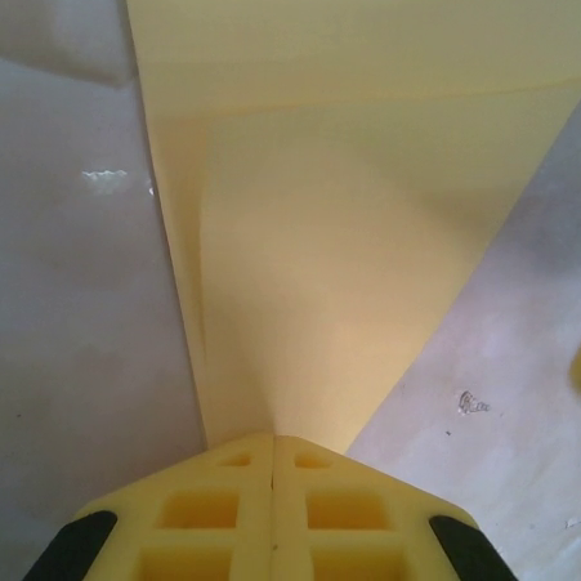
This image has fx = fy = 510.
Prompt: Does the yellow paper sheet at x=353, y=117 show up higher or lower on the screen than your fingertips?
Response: higher

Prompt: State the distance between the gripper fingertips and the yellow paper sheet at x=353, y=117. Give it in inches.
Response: 2.5 inches

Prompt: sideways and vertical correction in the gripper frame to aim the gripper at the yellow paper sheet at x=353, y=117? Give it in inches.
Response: right by 0.5 inches, up by 2.3 inches

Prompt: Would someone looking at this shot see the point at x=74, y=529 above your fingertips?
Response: no

